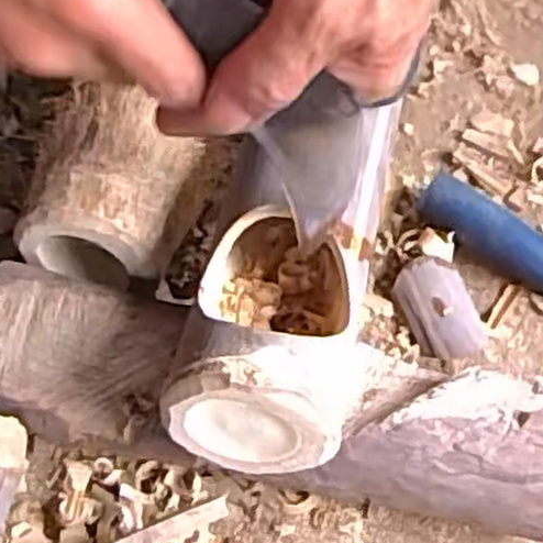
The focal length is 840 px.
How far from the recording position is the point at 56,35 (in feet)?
0.877

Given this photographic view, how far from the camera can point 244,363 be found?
29.2cm

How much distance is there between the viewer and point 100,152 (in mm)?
392

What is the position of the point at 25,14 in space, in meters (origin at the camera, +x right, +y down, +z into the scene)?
(-0.071, -0.072, 0.260)

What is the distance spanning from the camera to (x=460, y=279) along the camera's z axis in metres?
0.440

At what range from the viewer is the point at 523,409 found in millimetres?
365

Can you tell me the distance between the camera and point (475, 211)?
439 mm

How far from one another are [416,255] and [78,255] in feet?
0.565

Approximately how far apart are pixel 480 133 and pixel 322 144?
0.211 metres

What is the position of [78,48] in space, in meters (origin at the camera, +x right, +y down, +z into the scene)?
(-0.059, -0.067, 0.275)

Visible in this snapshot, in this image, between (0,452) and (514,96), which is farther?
(514,96)

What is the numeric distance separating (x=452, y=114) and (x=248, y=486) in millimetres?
256

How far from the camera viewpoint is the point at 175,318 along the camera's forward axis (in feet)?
1.240

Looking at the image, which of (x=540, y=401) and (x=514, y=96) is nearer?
(x=540, y=401)

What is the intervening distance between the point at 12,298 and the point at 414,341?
0.197 m

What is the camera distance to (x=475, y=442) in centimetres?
34.1

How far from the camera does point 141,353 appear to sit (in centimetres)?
36.8

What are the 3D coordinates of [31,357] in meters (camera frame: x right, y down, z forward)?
(-0.106, 0.039, 0.370)

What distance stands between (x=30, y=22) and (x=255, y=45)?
70 mm

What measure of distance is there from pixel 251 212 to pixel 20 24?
117 millimetres
